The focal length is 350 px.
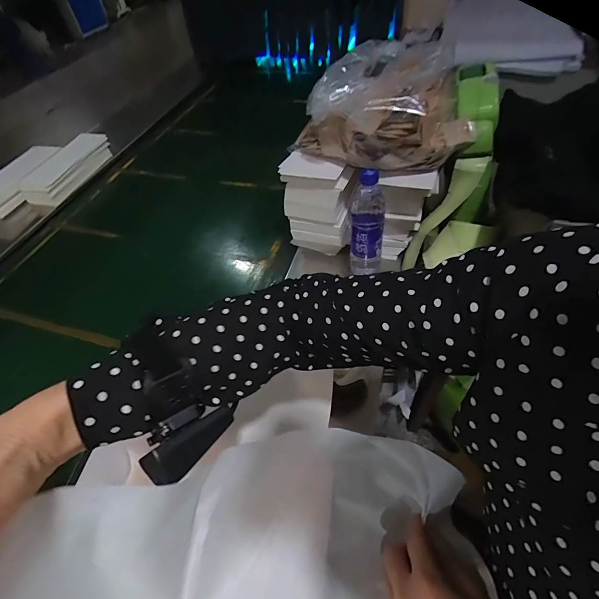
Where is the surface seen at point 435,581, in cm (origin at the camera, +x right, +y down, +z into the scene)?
(10.9, 22.6, 27.7)

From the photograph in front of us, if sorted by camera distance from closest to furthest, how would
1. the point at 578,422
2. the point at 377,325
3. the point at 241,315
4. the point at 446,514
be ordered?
1. the point at 578,422
2. the point at 377,325
3. the point at 241,315
4. the point at 446,514

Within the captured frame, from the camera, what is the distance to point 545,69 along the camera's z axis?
135.5 centimetres

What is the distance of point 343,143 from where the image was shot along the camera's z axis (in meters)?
0.60

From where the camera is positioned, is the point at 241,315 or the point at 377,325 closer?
the point at 377,325

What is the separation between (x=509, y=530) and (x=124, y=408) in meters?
0.28

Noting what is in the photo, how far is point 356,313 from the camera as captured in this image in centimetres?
26.5

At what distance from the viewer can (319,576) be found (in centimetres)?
33.2

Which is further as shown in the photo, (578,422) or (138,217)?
(138,217)

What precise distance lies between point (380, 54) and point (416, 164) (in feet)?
0.85

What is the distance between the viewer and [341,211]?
2.486 feet

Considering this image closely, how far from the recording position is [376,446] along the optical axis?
0.42 metres

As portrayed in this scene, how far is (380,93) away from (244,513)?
2.036 feet

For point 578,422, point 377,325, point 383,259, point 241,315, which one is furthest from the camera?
point 383,259

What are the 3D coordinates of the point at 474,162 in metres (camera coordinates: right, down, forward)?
(0.325, -0.255, 0.641)

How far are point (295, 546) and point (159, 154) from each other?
149.5cm

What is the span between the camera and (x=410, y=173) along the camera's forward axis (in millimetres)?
621

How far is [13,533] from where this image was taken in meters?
0.18

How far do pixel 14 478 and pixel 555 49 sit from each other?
187.2cm

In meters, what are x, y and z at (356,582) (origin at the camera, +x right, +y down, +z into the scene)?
(0.056, 0.276, 0.337)

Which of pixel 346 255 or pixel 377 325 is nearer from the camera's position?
pixel 377 325

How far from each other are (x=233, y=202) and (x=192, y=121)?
530 mm

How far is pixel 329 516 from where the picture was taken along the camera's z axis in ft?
1.20
